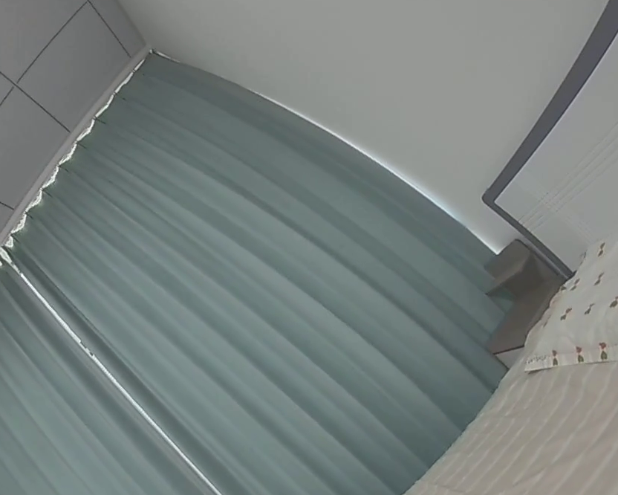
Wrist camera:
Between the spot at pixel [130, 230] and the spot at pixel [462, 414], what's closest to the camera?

spot at pixel [462, 414]

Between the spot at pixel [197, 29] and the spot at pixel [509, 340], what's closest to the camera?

spot at pixel [509, 340]

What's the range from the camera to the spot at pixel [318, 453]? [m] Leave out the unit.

1.51

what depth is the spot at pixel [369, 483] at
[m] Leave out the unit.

1.46

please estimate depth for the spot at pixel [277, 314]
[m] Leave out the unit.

1.72

